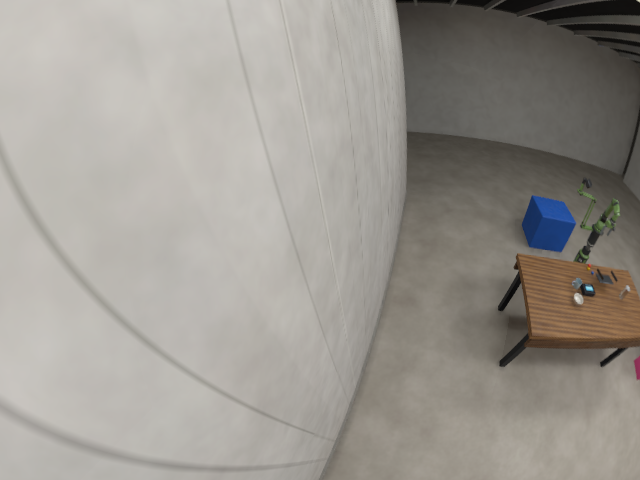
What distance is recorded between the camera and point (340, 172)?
0.734m

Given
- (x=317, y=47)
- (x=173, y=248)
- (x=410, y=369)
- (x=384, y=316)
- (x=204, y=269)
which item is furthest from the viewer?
(x=384, y=316)

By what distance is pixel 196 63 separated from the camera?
8.56 inches

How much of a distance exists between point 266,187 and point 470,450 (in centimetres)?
233.3

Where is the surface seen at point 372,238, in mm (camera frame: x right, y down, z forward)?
(294, -8, 1370)

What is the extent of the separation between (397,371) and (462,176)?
384.6 centimetres

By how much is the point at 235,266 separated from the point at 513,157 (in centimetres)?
672.6

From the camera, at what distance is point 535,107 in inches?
162.73

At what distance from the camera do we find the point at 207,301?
1.001ft

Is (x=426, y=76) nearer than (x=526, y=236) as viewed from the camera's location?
No

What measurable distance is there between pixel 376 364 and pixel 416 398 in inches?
19.34

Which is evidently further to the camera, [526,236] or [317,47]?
[526,236]

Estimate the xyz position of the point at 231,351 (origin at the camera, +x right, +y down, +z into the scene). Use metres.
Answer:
(-0.144, 0.181, 0.359)

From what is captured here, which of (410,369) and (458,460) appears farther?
(410,369)

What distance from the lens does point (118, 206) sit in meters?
0.177

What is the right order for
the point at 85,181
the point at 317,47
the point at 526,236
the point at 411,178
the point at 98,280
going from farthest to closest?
1. the point at 411,178
2. the point at 526,236
3. the point at 317,47
4. the point at 98,280
5. the point at 85,181

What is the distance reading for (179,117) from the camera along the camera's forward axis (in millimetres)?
222

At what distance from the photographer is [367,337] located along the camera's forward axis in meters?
1.832

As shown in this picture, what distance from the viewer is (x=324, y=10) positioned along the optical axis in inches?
18.47

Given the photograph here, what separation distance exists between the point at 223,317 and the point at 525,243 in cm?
380.5

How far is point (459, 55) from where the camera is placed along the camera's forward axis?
428.1 cm

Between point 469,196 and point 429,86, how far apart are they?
3651 mm

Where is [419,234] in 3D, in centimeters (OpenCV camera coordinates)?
(134.4, -7.4, 317.0)
